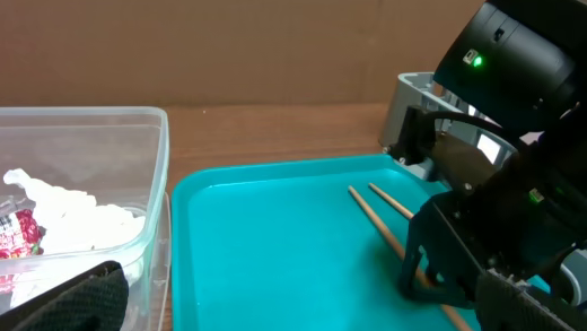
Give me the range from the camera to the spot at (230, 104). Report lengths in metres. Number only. 0.612
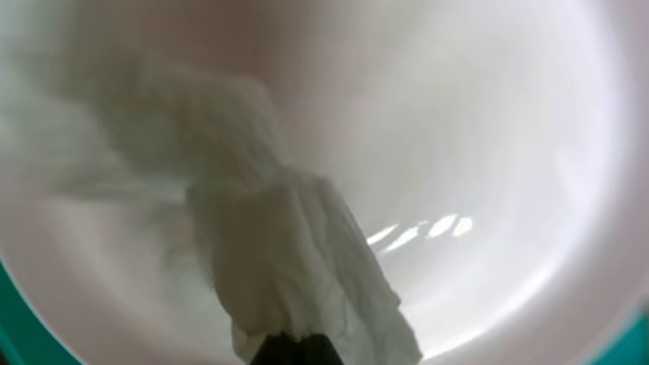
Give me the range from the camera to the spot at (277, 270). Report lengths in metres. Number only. 0.111
